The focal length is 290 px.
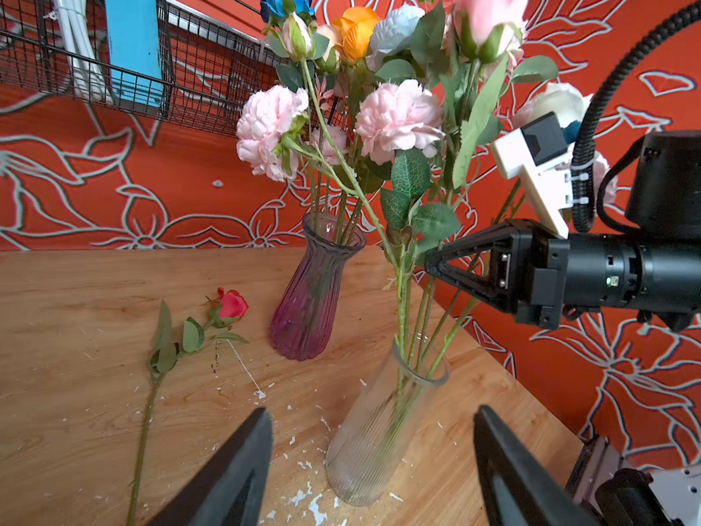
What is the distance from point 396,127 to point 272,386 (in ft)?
1.278

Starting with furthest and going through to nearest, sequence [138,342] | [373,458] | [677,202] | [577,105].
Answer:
[138,342]
[373,458]
[577,105]
[677,202]

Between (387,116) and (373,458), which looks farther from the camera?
(373,458)

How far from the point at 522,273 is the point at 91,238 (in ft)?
2.294

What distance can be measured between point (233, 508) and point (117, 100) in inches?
17.96

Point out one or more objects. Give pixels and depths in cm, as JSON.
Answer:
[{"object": "red rose", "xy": [192, 334], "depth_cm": 44.3}]

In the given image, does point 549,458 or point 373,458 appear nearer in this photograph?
point 373,458

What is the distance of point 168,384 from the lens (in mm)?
413

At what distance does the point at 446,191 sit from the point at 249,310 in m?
0.433

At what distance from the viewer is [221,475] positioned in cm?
6.9

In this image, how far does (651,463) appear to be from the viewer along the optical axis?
1.828 feet

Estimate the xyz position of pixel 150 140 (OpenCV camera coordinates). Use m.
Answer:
(-0.349, -0.203, 0.537)

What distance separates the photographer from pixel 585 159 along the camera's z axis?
0.207 metres

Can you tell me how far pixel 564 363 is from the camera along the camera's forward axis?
662mm

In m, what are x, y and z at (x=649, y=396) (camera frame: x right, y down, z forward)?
(0.594, 0.249, 0.552)

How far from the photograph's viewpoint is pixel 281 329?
1.603 ft

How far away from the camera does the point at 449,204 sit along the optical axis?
26.4 centimetres

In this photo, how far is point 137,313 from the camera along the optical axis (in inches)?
19.06
